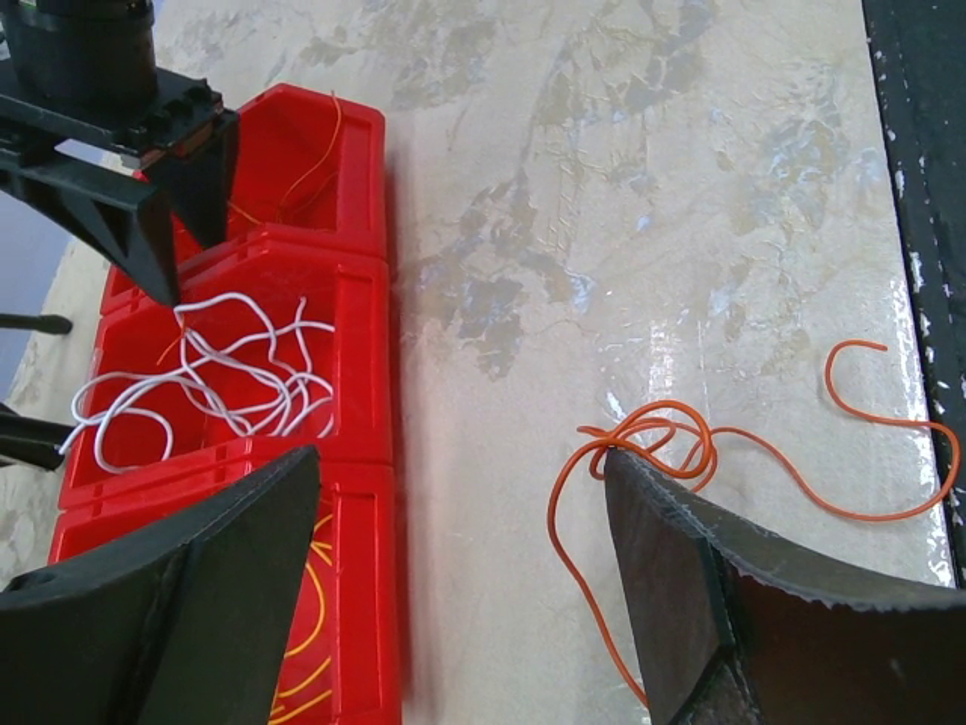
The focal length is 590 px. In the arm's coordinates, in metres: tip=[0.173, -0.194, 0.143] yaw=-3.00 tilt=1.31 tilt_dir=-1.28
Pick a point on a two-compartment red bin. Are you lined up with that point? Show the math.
Two-compartment red bin: at (276, 248)
Spot straight below the gripper: (617, 535)
Error right in the image ≈ -0.145 m
Error up in the image ≈ 0.147 m
Image right, in the arm's axes = (cos(yaw), sin(yaw)) = (cos(-3.00), sin(-3.00)) = (-0.990, -0.141)
Image up, in the arm's axes = (-sin(yaw), cos(yaw)) = (0.141, -0.990)
Move = error right * image right + error up * image up = -0.145 * (-0.990, -0.141) + 0.147 * (0.141, -0.990) = (0.164, -0.125) m
New position = tip + move = (0.173, -0.194) + (0.164, -0.125) = (0.337, -0.319) m
Distance to move = sqrt(0.164^2 + (-0.125)^2) = 0.206 m
Lined up (within 0.02 m)? 0.206 >= 0.02, so no
